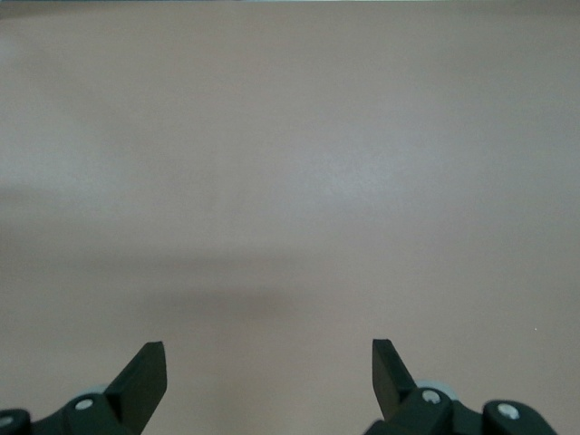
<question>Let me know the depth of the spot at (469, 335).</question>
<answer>about 628 millimeters</answer>
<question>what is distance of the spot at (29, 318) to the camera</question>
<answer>about 653 millimeters</answer>
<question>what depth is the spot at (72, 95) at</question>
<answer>about 636 millimeters</answer>
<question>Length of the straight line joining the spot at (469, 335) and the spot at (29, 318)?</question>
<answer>about 816 millimeters</answer>
